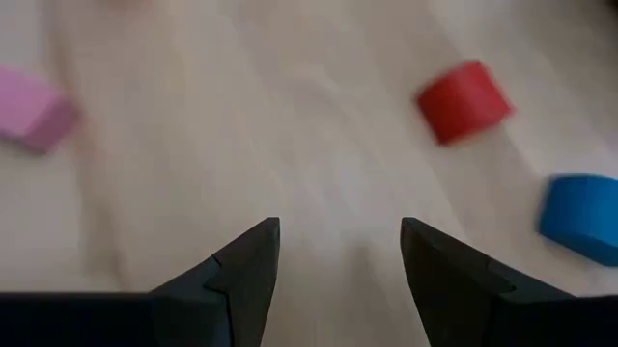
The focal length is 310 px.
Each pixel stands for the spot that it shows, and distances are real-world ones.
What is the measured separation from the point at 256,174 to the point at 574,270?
149 millimetres

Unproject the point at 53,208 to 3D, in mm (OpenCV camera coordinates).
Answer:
(-106, 14, 127)

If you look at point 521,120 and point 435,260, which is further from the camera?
point 521,120

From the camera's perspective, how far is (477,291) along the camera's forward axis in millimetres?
63

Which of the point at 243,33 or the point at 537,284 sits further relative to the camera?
the point at 243,33

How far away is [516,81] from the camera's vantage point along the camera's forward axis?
0.166m

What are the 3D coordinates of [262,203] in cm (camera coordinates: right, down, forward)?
(-2.1, 1.3, 13.5)

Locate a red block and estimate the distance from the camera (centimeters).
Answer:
(463, 101), 13.8 centimeters

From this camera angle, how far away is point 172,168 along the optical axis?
0.136 metres

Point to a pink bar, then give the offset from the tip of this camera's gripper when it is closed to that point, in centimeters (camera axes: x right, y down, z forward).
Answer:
[35, 106], offset (-12.1, -4.6, 1.5)

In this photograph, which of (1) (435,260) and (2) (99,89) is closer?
(1) (435,260)

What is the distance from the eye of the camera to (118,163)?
13.5 cm

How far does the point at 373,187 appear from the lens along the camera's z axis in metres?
0.142

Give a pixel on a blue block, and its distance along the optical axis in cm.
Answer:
(579, 217), 13.1 cm

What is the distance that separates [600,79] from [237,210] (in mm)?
207

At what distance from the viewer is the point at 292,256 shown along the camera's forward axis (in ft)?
0.427

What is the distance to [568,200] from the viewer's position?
0.137 meters

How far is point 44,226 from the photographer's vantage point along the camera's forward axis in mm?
125

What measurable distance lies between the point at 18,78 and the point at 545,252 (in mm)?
238
